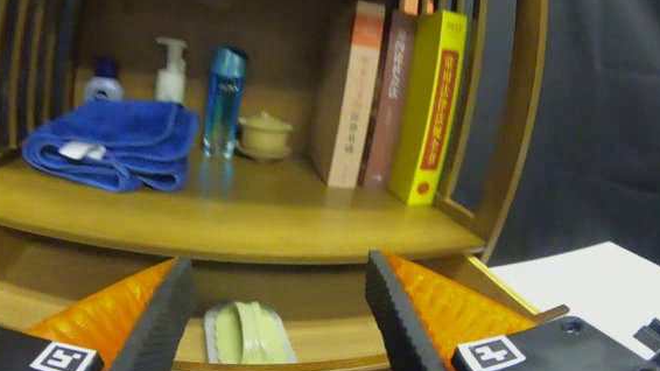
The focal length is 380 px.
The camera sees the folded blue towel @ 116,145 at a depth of 0.37 m.
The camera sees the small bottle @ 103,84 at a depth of 0.50 m.
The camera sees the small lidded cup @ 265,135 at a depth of 0.57 m.
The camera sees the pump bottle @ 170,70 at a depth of 0.53 m.
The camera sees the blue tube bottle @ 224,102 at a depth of 0.56 m.
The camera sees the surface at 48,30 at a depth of 0.37 m.
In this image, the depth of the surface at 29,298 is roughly 0.30 m.
